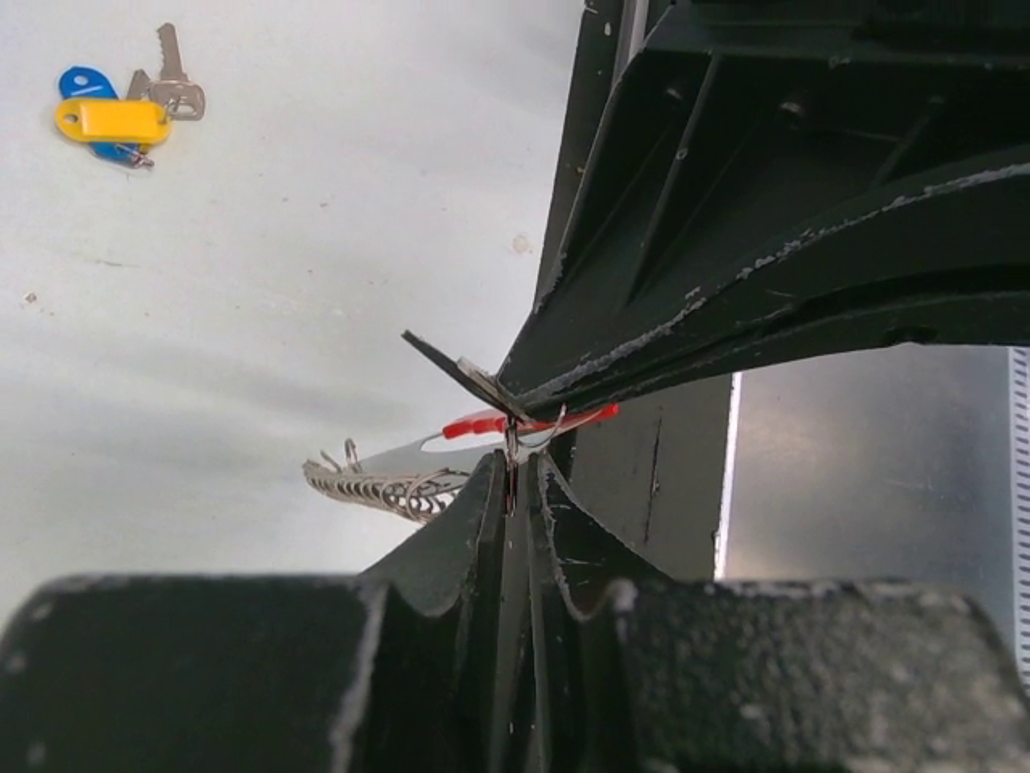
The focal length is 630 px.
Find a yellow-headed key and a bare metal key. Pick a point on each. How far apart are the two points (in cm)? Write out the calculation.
Yellow-headed key: pixel (84, 119), depth ≈ 30.2 cm
Bare metal key: pixel (173, 89), depth ≈ 32.6 cm
Gap across the image ≈ 4.0 cm
Depth gap = 32.6 - 30.2 = 2.4 cm
Distance = √(gap across the image² + depth gap²) = √(4.0² + 2.4²) = 4.7 cm
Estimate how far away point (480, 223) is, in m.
0.39
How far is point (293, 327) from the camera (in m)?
0.34
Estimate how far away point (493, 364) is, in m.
0.39
